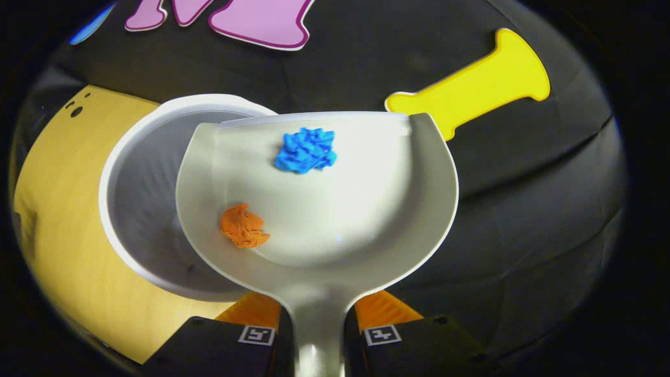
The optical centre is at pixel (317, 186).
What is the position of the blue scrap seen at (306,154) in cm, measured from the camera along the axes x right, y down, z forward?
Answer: (-0.9, -2.9, 16.4)
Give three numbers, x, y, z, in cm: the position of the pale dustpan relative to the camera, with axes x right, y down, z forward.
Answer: (3.1, 2.7, 15.4)
